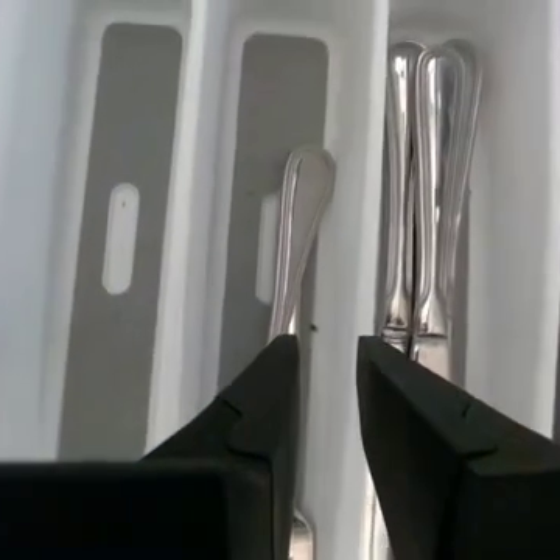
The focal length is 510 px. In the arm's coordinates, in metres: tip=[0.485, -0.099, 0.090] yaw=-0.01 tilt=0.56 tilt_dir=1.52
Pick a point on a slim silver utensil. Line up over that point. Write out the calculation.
Slim silver utensil: pixel (310, 168)
Spot straight below the gripper: (299, 371)
Gap right in the picture: about 0.004 m
Gap up in the picture: about 0.078 m
Picture right, in the arm's axes = (cos(yaw), sin(yaw)) = (cos(-0.01), sin(-0.01)) = (1.000, -0.010)
Picture up, in the arm's axes = (-sin(yaw), cos(yaw)) = (0.010, 1.000)
Move = gap right * picture right + gap up * picture up = 0.004 * (1.000, -0.010) + 0.078 * (0.010, 1.000) = (0.005, 0.078) m
New position = tip + move = (0.485, -0.099) + (0.005, 0.078) = (0.490, -0.021) m
Distance to move = sqrt(0.005^2 + 0.078^2) = 0.078 m
Lined up to begin with (within 0.02 m)? 0.078 >= 0.02, so no
